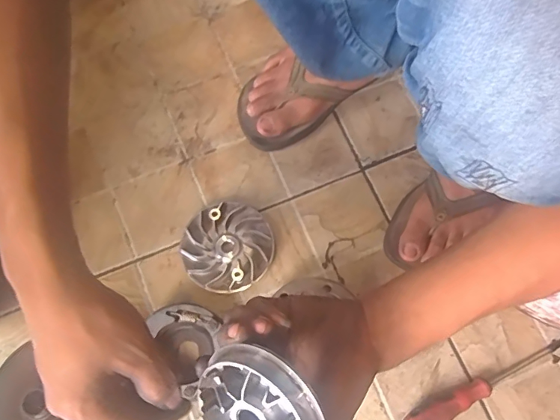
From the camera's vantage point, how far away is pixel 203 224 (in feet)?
1.78

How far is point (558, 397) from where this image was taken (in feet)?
1.54

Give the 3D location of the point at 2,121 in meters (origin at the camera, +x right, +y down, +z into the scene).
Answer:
(-0.154, -0.047, 0.265)

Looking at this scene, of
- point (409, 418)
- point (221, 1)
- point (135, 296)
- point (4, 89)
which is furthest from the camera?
point (221, 1)

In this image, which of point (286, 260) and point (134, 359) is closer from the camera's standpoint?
point (134, 359)

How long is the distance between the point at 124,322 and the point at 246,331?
7.7 centimetres

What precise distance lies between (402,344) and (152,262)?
1.067ft

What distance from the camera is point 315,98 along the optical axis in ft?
1.86

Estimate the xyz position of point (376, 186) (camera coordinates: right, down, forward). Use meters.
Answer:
(0.122, -0.028, 0.571)

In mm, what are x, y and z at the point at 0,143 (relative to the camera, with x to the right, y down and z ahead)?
(-157, -36, 267)

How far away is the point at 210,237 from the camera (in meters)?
0.54

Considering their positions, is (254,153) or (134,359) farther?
(254,153)

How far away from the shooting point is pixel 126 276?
21.19 inches

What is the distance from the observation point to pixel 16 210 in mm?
271

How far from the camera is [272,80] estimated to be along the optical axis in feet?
1.95

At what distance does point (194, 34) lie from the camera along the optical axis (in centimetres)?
66.5

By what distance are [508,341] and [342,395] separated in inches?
11.06

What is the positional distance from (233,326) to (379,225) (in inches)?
11.91

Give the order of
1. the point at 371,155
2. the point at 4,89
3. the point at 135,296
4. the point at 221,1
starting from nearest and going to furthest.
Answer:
the point at 4,89
the point at 135,296
the point at 371,155
the point at 221,1

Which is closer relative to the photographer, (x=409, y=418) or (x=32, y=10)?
(x=32, y=10)

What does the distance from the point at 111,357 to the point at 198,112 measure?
0.41 metres

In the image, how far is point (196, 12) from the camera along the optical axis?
673 mm

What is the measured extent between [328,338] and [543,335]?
0.31 meters
